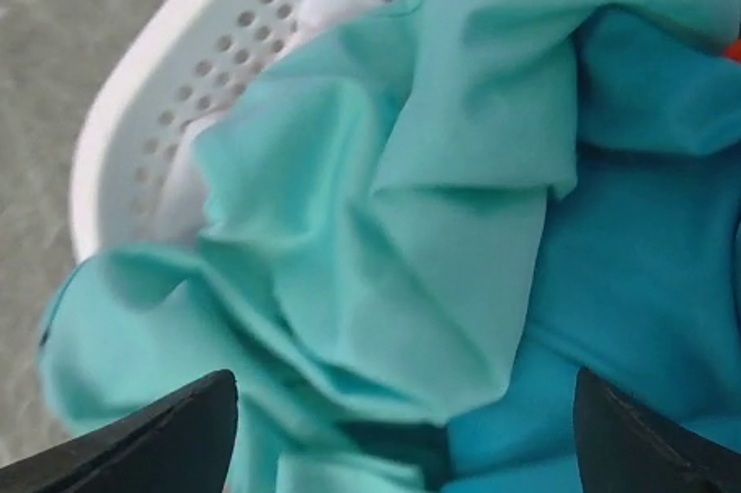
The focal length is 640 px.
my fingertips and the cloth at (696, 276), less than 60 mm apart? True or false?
False
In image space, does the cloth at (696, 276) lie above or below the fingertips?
Above
